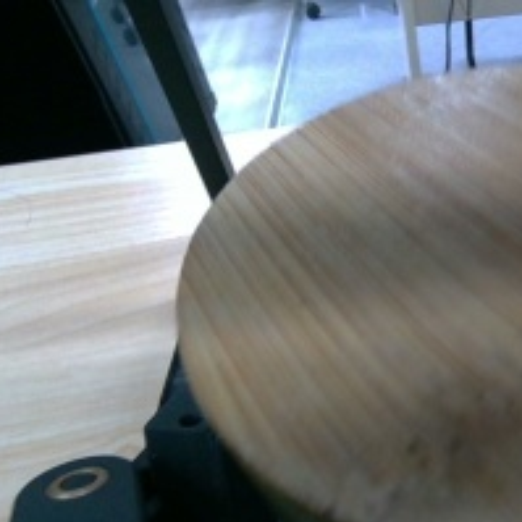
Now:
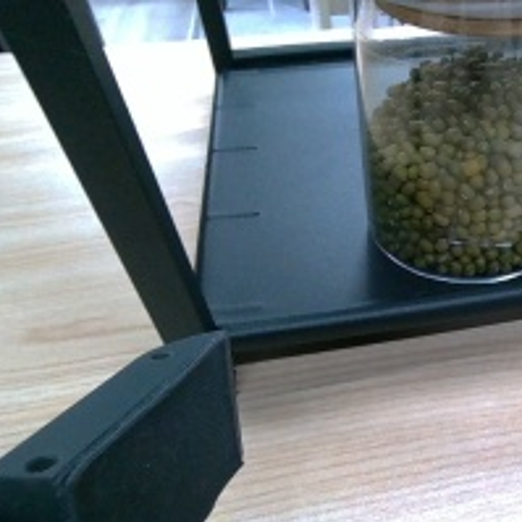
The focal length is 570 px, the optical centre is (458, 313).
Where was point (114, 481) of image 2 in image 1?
on the gripper
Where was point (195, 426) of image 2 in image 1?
on the gripper
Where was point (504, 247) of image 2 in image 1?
out of view
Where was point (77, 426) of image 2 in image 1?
on the gripper
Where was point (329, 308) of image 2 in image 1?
out of view
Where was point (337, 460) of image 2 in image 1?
out of view
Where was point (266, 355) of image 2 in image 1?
out of view
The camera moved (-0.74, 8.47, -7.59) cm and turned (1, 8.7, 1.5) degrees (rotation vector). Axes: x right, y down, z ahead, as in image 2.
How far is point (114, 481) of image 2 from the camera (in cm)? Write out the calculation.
Match in image 1: it moves with the camera, so can't triangulate
Depth by eye ≈ 6.1 cm
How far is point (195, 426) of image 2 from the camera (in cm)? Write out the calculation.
Match in image 1: it moves with the camera, so can't triangulate
Depth by eye ≈ 7.8 cm
